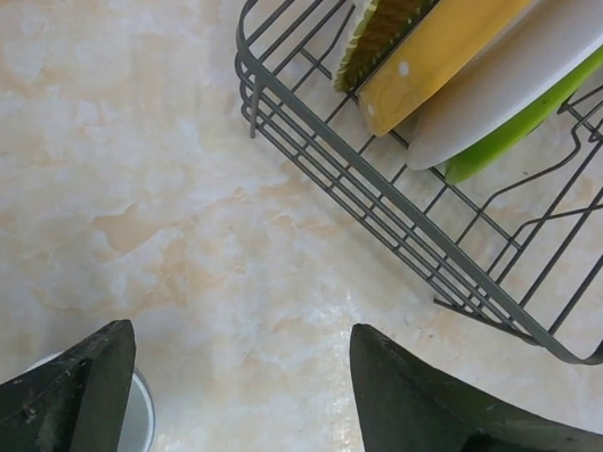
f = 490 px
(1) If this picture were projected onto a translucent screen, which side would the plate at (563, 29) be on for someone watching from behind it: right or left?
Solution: left
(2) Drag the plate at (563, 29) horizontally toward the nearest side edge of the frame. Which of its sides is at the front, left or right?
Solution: right
